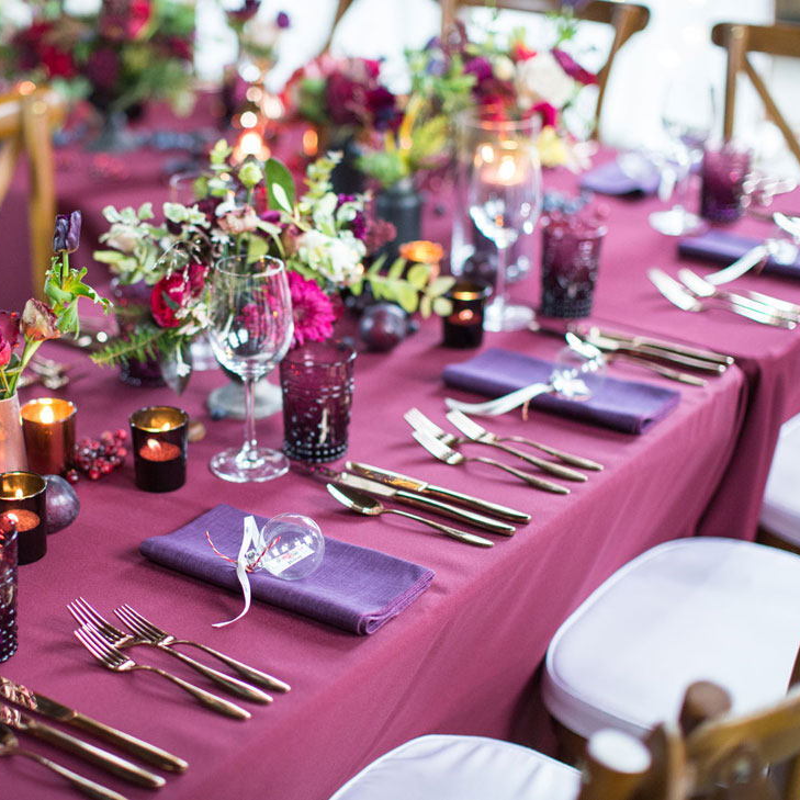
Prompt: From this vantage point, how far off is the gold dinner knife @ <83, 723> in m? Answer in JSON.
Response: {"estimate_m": 1.17}

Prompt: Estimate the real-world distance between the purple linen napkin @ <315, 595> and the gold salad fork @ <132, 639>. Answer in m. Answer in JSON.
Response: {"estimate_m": 0.14}

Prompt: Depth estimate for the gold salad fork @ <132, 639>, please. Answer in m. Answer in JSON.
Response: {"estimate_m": 1.27}

